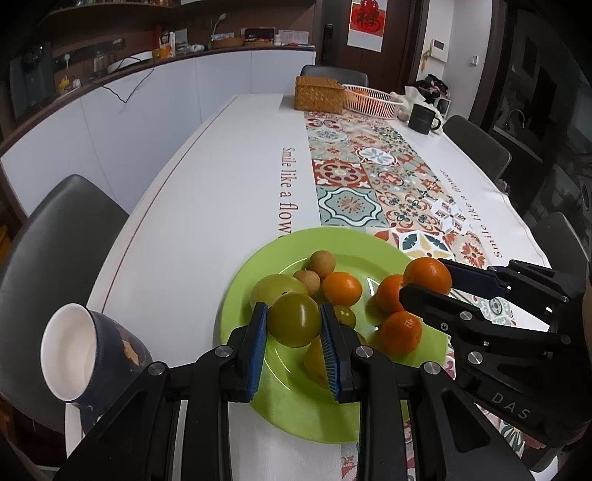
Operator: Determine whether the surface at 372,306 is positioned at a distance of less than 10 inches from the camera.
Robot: Yep
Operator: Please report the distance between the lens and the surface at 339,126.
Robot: Roughly 554 millimetres
